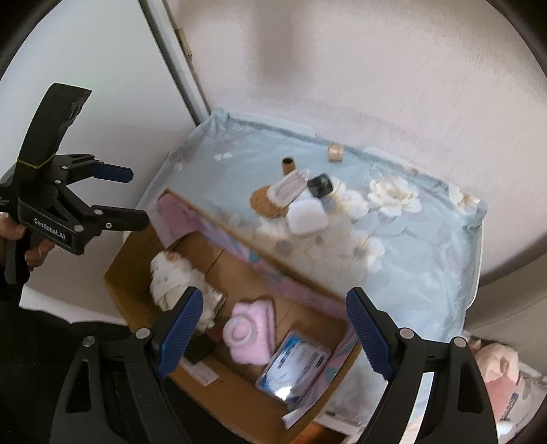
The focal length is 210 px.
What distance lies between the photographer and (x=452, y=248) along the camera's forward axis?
25.7cm

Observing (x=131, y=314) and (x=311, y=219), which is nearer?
(x=131, y=314)

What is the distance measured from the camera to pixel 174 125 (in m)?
0.420

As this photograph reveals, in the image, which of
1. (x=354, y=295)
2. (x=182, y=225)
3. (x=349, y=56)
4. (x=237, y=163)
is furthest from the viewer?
(x=237, y=163)

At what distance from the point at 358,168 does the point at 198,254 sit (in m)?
0.325

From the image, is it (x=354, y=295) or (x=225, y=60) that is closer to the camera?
(x=354, y=295)

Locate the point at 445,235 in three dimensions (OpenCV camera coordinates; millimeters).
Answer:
(294, 13, 270)

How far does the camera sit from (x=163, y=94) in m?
0.353

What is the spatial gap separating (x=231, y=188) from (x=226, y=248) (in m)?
0.137

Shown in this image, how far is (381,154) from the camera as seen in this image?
32.7cm

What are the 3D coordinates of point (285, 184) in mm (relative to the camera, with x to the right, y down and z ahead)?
(19, -70, 335)

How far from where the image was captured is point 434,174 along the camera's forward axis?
0.278 metres

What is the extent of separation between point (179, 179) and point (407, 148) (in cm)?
45.9

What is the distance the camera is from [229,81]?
0.382 meters

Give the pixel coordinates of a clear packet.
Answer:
(295, 367)

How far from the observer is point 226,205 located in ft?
1.242

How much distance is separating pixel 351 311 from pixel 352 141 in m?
0.341

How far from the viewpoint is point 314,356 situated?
0.709 feet
